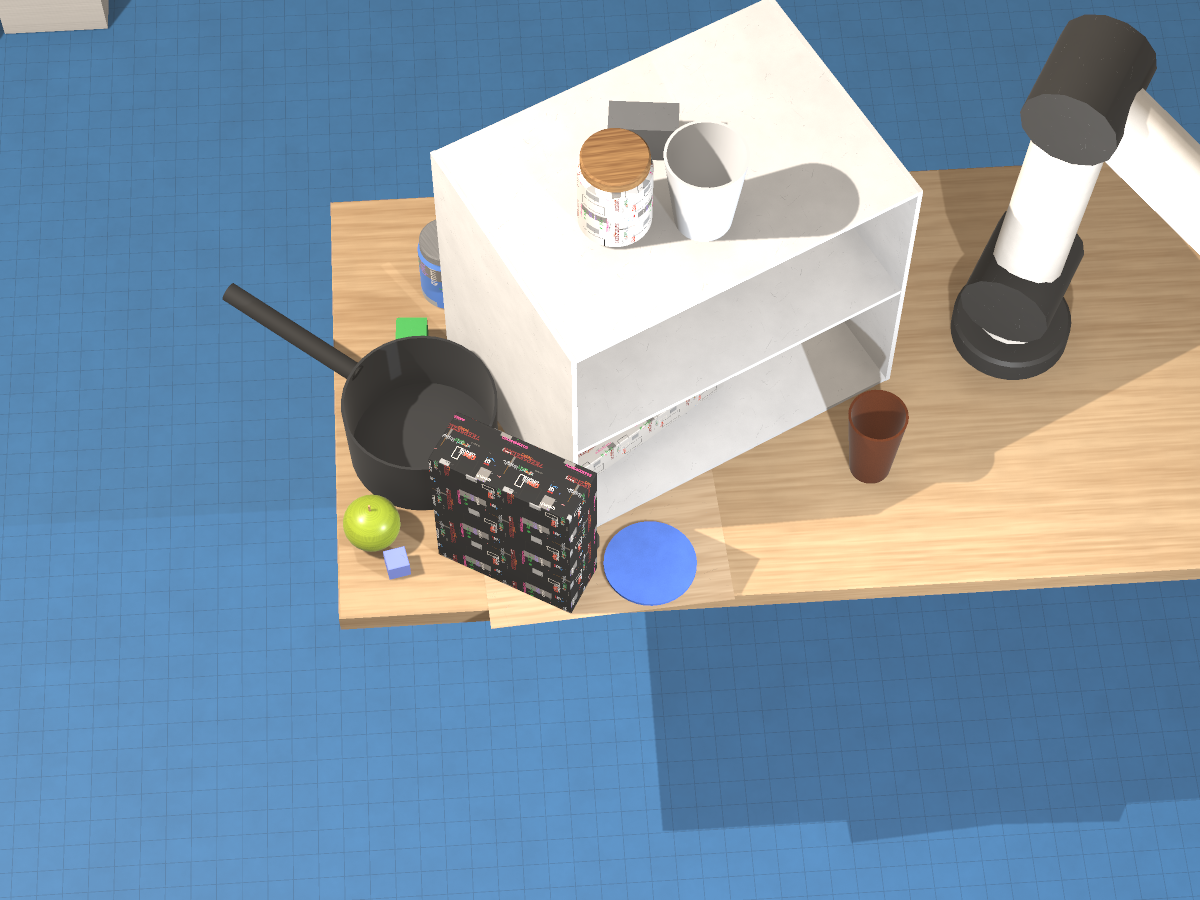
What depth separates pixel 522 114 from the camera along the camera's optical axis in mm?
2801

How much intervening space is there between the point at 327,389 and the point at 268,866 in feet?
2.328

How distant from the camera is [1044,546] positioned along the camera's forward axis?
2.964 m

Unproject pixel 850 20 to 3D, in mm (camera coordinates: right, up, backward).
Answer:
(381, 654, -4131)

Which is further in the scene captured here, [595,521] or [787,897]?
[787,897]

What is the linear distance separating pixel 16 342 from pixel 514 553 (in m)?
1.252

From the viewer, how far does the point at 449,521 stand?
9.433 feet

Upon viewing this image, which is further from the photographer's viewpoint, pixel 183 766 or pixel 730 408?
pixel 183 766

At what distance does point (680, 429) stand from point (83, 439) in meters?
1.090

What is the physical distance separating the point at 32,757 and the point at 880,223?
137.9cm

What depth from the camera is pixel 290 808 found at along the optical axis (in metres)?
3.491

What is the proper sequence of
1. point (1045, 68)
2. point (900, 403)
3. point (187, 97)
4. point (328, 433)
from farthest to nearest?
point (187, 97), point (328, 433), point (900, 403), point (1045, 68)

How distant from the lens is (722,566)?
2.951 meters

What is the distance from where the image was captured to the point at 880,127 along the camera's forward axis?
158.70 inches

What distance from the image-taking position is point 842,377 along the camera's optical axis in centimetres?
306.4

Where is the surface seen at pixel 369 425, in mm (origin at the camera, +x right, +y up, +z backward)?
(-258, 27, -3034)

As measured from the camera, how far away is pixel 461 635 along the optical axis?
3.614 meters
